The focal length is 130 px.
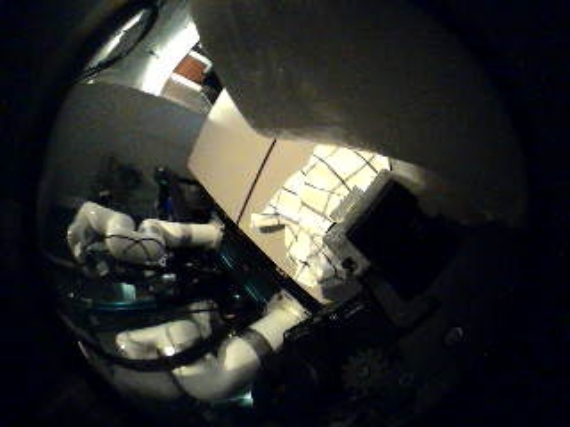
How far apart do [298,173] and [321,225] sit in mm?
131

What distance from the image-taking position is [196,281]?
1.657 ft

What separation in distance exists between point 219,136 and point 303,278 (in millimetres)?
738

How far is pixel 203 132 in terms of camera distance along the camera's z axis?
774 millimetres

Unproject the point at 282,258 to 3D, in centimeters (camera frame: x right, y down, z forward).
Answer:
(-0.4, 11.6, 31.5)

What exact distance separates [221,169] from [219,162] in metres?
0.05

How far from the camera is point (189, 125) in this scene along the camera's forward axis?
4.653 ft

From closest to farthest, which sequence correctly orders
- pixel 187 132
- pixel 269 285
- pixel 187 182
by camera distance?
pixel 269 285
pixel 187 182
pixel 187 132

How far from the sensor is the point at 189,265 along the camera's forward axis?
1.387 ft

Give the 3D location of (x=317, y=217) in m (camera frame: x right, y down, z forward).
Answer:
(0.057, 0.012, 0.224)

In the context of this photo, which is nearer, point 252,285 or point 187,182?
point 252,285

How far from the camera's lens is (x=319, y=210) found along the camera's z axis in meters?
0.22

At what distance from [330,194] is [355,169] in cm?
6.3

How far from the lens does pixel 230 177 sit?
48.0cm

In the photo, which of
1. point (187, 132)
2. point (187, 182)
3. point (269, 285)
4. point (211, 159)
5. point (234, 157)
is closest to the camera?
point (269, 285)

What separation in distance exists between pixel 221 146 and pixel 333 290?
0.70 metres

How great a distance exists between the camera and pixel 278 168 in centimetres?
35.6

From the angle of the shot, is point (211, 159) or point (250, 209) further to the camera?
point (211, 159)

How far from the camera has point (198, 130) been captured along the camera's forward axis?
5.085 ft

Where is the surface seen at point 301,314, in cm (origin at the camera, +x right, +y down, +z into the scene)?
(4.8, 27.7, 30.5)

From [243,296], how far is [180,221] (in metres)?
0.45

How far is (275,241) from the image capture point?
0.33 m

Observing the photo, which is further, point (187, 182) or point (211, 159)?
point (187, 182)
